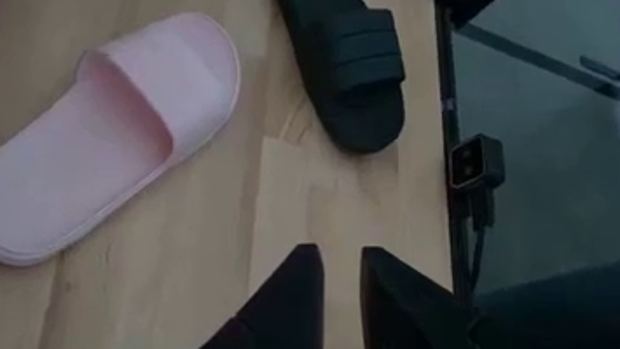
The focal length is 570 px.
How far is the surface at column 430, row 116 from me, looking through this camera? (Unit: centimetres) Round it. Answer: 59 centimetres.
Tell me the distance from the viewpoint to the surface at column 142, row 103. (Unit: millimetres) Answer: 386 millimetres.
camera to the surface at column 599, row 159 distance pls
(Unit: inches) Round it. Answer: 84 inches.
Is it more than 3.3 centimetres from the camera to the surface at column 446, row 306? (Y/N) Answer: Y.
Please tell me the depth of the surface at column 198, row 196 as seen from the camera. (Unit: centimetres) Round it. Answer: 44 centimetres.
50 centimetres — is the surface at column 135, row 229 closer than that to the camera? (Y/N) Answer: Y.
